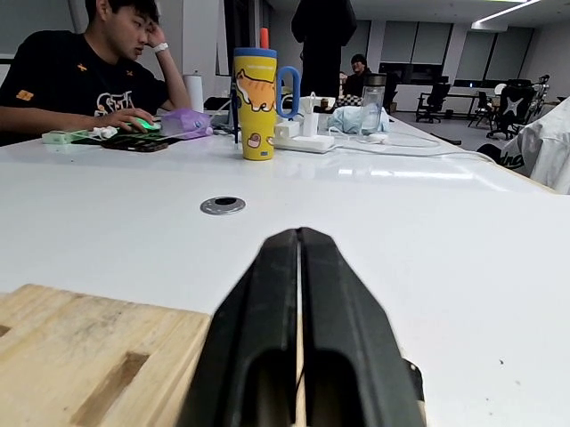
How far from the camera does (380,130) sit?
94.9 cm

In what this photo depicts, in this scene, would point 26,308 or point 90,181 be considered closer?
point 26,308

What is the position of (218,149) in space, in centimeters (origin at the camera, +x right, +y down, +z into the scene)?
(-18.1, -19.4, 68.2)

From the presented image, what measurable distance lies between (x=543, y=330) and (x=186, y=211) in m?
0.356

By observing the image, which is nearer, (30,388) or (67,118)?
(30,388)

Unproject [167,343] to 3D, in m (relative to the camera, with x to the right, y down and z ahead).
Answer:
(-0.064, 0.061, 0.141)

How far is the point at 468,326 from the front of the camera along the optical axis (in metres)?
0.188

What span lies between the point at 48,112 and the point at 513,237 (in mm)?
1078

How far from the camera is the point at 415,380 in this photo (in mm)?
143

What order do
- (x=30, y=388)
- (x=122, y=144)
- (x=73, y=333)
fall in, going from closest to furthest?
(x=30, y=388) < (x=73, y=333) < (x=122, y=144)

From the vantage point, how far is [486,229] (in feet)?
1.053

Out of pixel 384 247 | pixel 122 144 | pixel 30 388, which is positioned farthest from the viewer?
pixel 122 144

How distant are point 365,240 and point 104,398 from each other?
24.3 cm

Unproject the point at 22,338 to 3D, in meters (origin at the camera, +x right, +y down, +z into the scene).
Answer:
(-0.141, 0.059, 0.141)

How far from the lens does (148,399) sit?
11.6cm

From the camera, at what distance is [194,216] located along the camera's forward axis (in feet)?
1.078

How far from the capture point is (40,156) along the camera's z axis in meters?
0.566

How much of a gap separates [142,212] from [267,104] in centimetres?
34.1

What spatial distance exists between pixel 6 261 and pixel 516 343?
409mm

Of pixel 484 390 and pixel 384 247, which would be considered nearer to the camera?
pixel 484 390

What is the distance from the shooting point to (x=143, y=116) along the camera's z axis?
864 mm

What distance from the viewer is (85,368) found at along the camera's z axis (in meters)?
0.127

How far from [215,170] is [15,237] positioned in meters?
0.301
